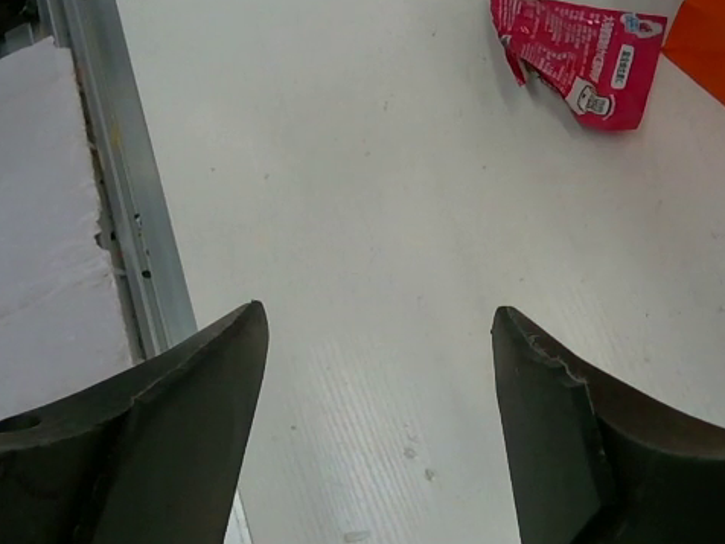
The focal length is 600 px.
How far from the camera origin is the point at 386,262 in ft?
1.154

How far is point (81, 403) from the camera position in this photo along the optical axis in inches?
3.51

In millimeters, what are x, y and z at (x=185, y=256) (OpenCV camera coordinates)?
(-111, -10, 382)

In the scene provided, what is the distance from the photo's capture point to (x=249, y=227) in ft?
1.237

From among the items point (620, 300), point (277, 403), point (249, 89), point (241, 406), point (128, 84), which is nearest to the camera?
point (241, 406)

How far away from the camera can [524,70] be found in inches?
12.75

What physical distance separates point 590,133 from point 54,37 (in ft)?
1.269

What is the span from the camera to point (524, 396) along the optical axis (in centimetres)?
11.3

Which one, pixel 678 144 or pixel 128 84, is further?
pixel 128 84

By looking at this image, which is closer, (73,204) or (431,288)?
(431,288)

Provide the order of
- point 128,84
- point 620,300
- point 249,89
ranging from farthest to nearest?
point 128,84 > point 249,89 > point 620,300

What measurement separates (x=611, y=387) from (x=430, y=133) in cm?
28.9

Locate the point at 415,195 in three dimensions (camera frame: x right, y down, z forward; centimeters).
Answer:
(3.2, -4.6, 35.6)

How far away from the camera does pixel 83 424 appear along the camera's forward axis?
7.8 centimetres

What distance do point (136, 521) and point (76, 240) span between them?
357mm

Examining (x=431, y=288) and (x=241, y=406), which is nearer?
(x=241, y=406)

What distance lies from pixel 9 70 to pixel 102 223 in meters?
0.154

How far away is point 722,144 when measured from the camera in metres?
0.319

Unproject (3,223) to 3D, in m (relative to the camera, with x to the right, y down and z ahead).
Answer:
(-0.243, -0.033, 0.419)

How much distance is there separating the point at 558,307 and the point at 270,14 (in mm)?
271

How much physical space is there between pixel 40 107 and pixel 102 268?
0.453ft

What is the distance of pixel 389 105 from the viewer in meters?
0.371

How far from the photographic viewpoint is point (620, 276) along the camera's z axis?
0.319 meters
